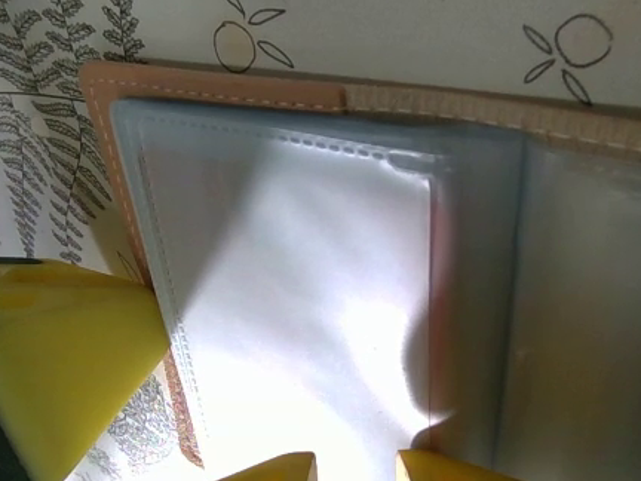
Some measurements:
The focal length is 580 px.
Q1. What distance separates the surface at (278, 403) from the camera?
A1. 108 millimeters.

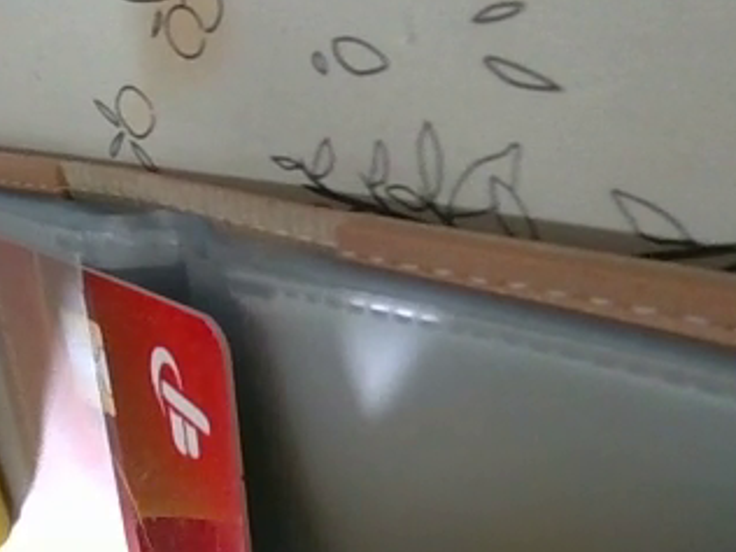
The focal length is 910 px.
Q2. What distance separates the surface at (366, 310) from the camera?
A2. 81 millimeters.

